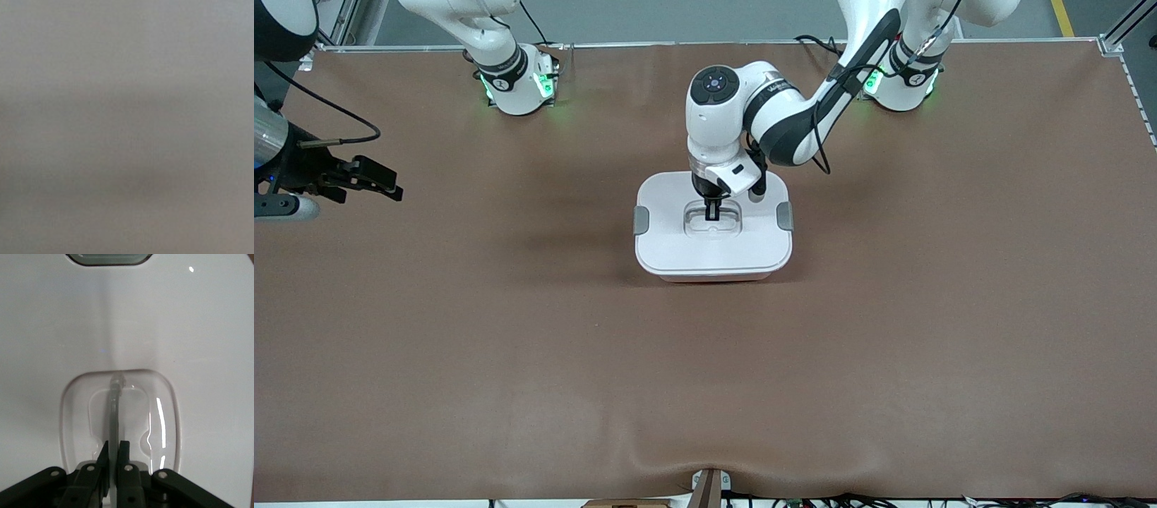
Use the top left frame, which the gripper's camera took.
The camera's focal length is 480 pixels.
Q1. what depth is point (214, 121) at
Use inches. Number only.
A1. 21.4

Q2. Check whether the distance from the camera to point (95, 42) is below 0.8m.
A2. Yes.

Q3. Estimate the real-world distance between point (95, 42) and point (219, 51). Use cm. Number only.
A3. 14.1

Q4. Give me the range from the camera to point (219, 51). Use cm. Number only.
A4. 52.7

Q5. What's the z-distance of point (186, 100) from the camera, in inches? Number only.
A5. 21.5

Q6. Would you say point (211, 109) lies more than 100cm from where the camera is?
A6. No.

